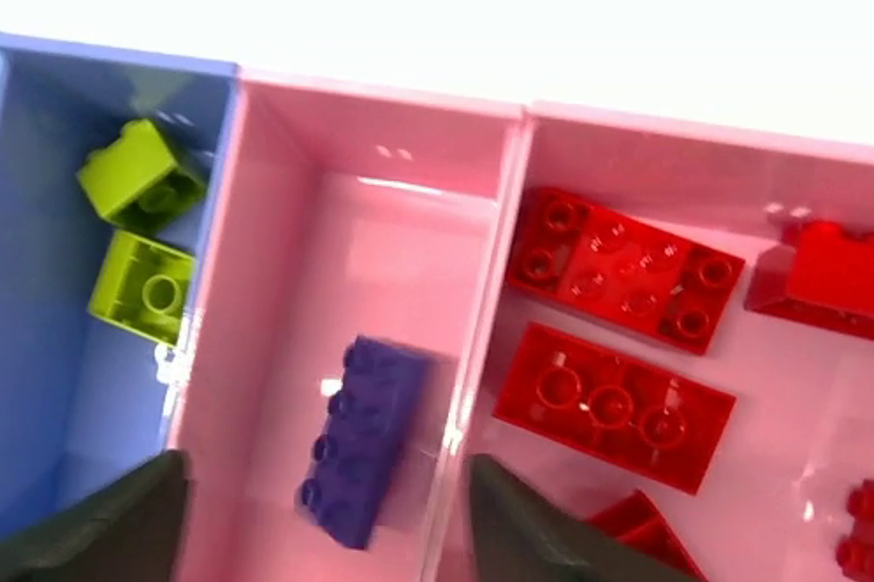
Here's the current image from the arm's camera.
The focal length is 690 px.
Input: Check whether the width of the yellow-green lego seen at 138,183 is under 8 cm.
Output: Yes.
Input: How long would a straight line from the narrow pink bin seen at 364,222 to the yellow-green lego seen at 138,183 be? I need it in cm.
Output: Best guess: 7.8 cm.
Input: How far back from the lens is the yellow-green lego seen at 138,183? I need it in cm.
Output: Approximately 22.7 cm.
